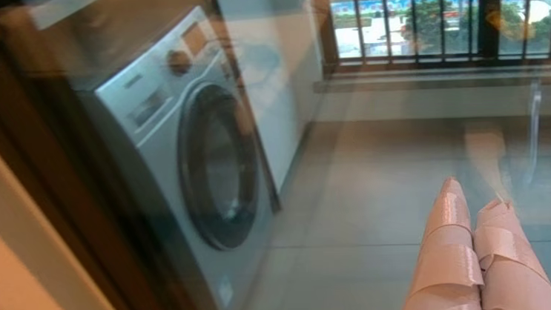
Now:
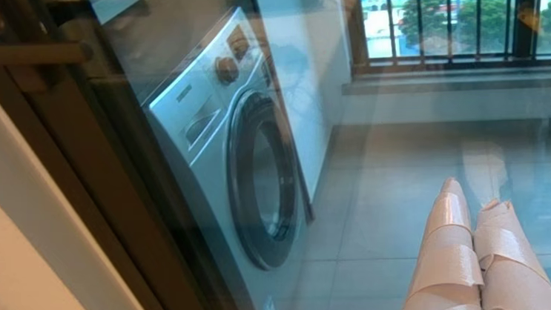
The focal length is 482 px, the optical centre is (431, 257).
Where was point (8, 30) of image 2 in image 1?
out of view
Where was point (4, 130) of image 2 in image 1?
out of view
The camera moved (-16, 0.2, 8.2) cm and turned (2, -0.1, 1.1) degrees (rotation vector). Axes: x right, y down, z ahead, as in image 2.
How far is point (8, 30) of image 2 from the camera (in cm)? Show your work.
Match in image 1: out of view, so can't triangulate
Depth ≈ 49.4 cm
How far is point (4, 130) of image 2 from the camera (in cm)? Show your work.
Match in image 1: out of view, so can't triangulate
Depth ≈ 55.3 cm
